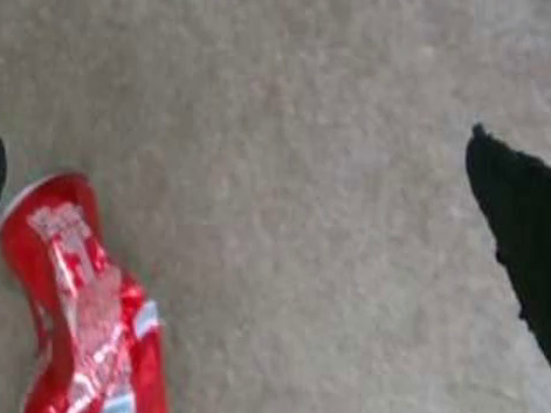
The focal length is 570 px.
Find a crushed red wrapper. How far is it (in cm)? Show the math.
Pixel: (93, 348)
Edge pixels: (37, 355), (163, 344)
Span in pixels = sqrt((163 - 37)^2 + (355 - 344)^2) = 126 px
Real span: about 6.1 cm
Distance = focal length * real span / span in pixels = 570 * 6.1 / 126 = 27.6 cm
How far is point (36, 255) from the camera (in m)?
0.26
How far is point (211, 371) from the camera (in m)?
0.32
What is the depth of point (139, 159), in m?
0.34
